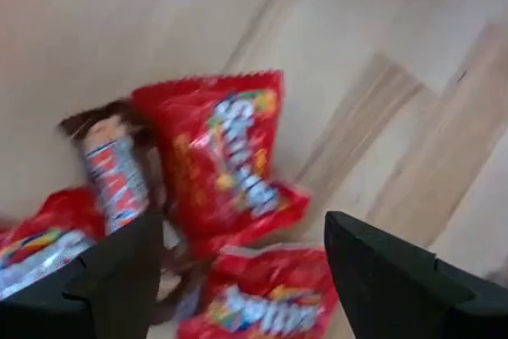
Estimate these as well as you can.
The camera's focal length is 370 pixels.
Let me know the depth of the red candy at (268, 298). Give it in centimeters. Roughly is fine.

16 centimetres

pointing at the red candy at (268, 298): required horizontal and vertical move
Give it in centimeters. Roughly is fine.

Right by 1 centimetre, down by 6 centimetres

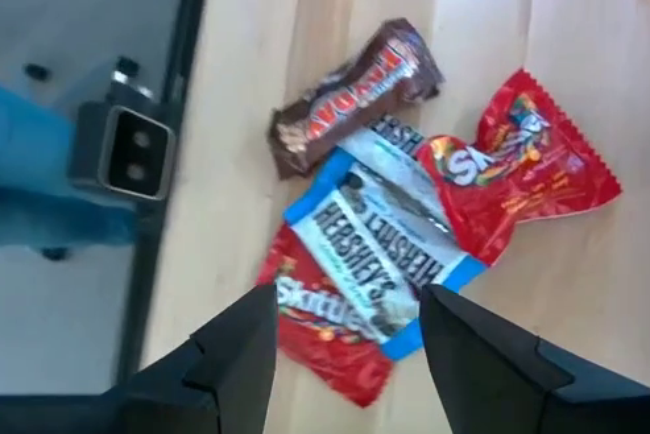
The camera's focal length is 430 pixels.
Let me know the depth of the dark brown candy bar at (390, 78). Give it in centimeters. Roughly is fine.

20 centimetres

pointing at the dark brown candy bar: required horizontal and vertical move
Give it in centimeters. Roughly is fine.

Right by 2 centimetres, up by 5 centimetres

